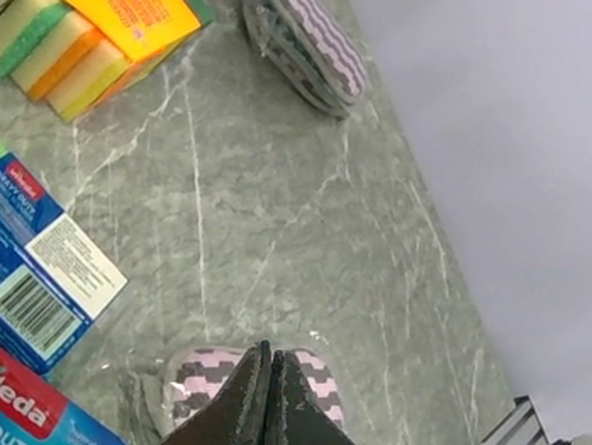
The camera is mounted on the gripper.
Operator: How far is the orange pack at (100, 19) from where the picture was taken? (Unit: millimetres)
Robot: 413 millimetres
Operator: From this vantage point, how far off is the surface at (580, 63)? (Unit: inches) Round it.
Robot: 31 inches
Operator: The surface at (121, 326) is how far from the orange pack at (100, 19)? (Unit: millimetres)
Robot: 189 millimetres
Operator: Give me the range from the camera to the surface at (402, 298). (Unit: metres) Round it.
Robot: 0.71 metres
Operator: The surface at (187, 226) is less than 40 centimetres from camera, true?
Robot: no
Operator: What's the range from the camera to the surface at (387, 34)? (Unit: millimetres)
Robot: 910 millimetres
